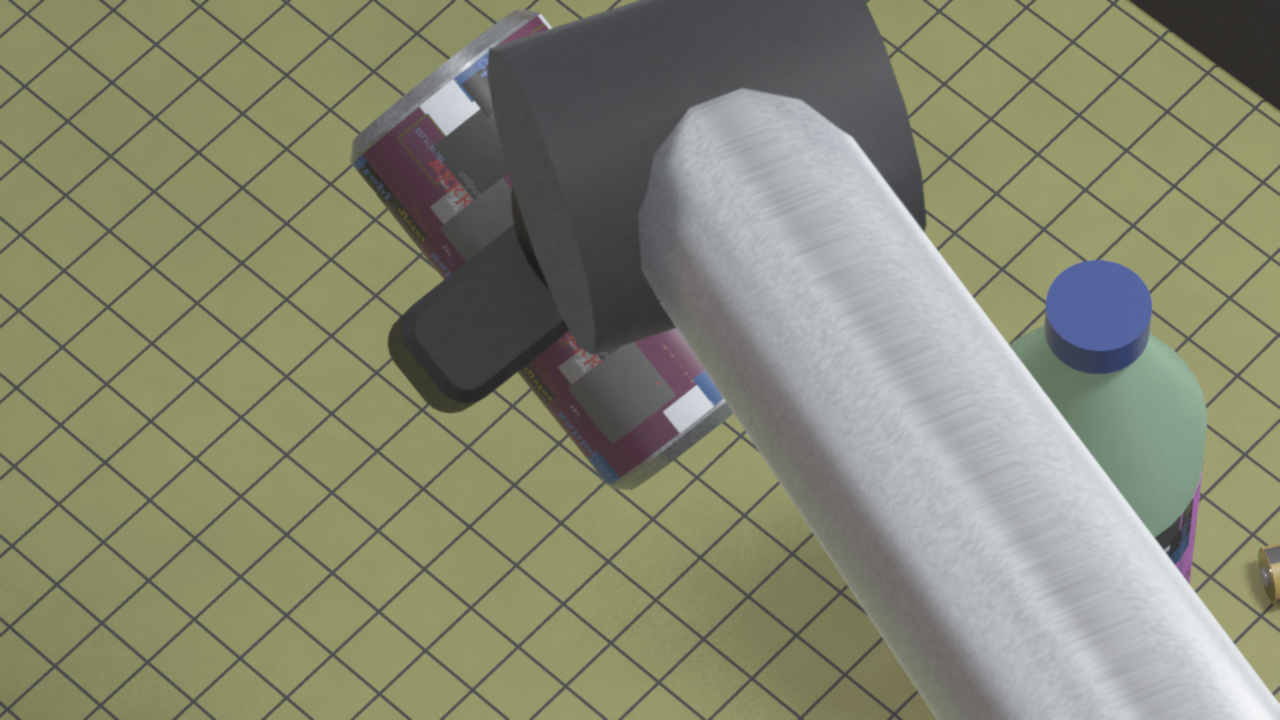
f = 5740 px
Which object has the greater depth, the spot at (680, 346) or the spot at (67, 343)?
spot at (67, 343)

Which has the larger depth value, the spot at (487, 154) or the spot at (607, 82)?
spot at (487, 154)

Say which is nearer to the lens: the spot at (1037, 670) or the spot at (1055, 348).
spot at (1037, 670)

